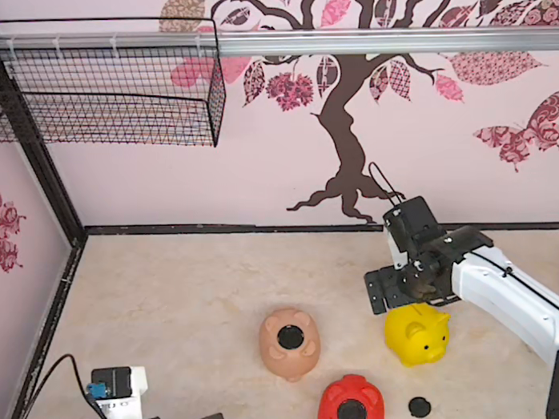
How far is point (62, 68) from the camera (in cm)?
94.7
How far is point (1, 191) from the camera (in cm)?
99.7
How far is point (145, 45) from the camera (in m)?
0.918
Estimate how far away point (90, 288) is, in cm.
113.7
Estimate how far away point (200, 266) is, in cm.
118.5
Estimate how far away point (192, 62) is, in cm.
94.0
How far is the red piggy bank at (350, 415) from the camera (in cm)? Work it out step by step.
Opposite edges: (316, 415), (385, 415)
Physical size ≈ 10.4 cm
Apparent size = 385 - 316 = 69 px
Focal length ≈ 580 px
Distance = focal length * physical size / apparent size = 580 * 10.4 / 69 = 87.4 cm
